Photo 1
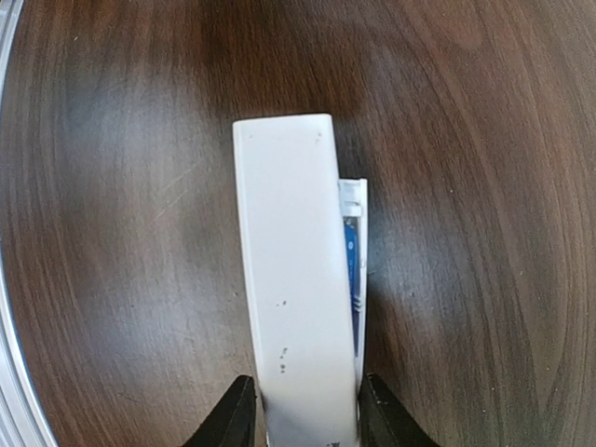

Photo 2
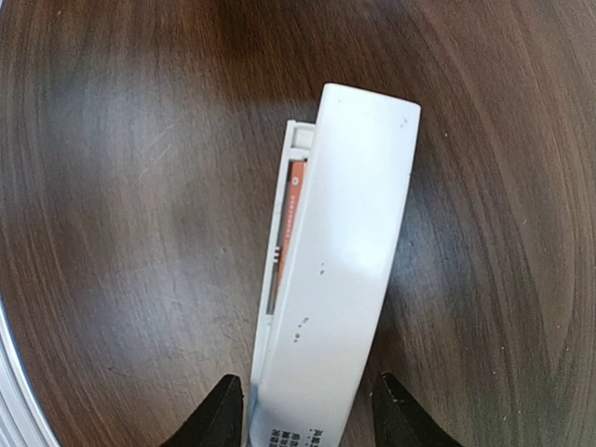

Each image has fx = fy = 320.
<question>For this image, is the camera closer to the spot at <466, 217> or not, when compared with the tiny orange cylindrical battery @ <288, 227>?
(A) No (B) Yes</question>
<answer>(A)</answer>
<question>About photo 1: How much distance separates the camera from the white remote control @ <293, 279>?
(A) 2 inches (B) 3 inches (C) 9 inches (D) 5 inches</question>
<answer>(B)</answer>
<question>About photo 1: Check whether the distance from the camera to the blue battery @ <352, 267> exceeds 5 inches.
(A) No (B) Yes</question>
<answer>(A)</answer>
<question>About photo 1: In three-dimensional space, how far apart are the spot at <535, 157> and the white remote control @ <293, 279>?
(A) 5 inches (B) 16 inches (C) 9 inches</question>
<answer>(A)</answer>
